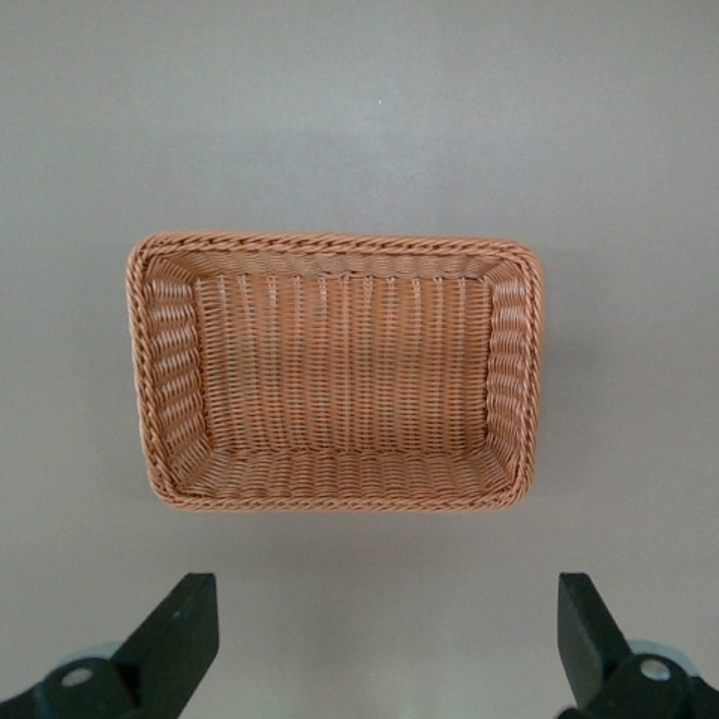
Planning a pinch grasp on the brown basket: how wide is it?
24.1 centimeters
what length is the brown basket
34.1 centimeters
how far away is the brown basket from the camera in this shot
55.2 centimeters
